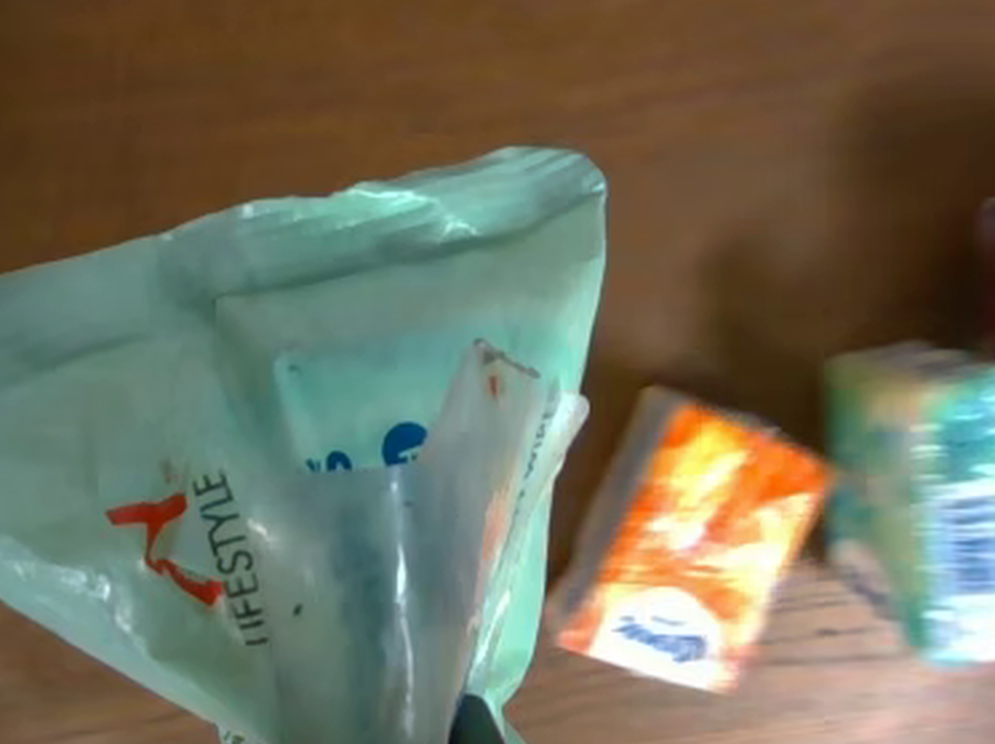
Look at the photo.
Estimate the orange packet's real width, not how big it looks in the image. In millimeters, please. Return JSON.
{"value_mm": 56}
